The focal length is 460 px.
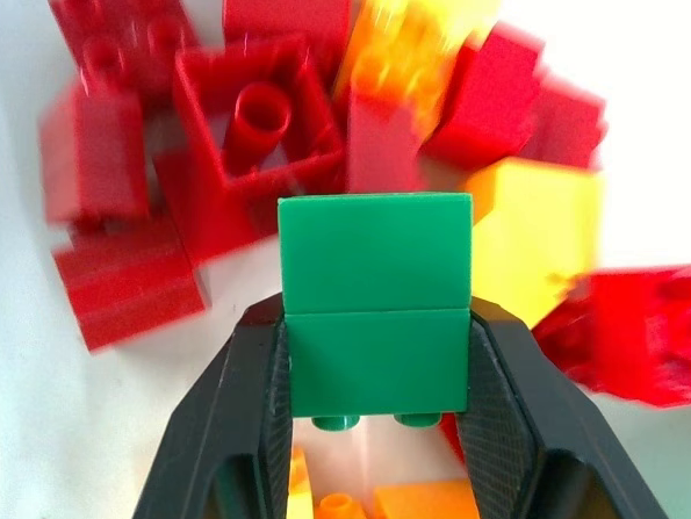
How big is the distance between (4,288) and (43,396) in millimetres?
32

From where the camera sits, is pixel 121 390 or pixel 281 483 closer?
pixel 281 483

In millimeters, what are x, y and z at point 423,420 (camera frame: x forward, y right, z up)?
(86, 15, -31)

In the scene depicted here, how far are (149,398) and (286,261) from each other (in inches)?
2.97

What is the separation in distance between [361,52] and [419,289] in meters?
0.072

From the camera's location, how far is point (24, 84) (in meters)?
0.130

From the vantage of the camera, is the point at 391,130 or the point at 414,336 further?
the point at 391,130

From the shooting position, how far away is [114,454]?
0.417ft

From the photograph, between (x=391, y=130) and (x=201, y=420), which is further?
(x=391, y=130)

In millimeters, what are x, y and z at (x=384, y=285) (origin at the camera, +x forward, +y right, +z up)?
(80, 7, -4)

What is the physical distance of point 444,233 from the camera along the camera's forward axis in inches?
3.15

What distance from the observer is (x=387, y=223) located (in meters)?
0.080

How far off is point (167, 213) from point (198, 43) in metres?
0.049

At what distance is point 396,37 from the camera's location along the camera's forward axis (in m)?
0.121

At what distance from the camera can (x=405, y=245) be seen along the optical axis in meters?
0.080

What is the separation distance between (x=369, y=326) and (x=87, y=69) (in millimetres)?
94

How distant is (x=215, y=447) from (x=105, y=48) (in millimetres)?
104

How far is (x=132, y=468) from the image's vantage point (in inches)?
4.93

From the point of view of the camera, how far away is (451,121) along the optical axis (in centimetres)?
12.7

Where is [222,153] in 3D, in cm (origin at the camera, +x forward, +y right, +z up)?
(11.5, -3.1, 2.6)

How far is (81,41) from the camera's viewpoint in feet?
0.378
